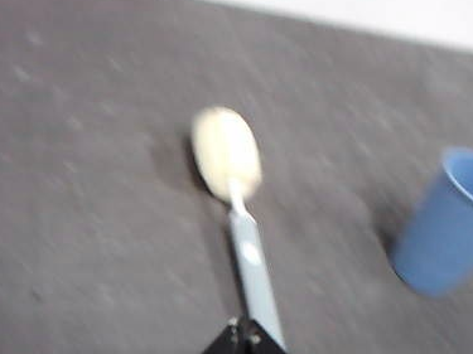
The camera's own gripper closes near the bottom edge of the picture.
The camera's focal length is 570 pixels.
Q: How much do the fingers need to go left or right to get in line with the brush near 240,217 (cm)?
A: Lining my fingers up with the brush near 240,217 takes a sideways move of 0.3 cm to the left.
Q: How much do the fingers need to go left or right to get in line with the cup near 462,221 (cm)?
A: Lining my fingers up with the cup near 462,221 takes a sideways move of 16.5 cm to the right.
Q: Estimate the distance from the camera to the brush near 240,217. [cm]
A: From where the picture was taken, the brush near 240,217 is about 45.3 cm away.
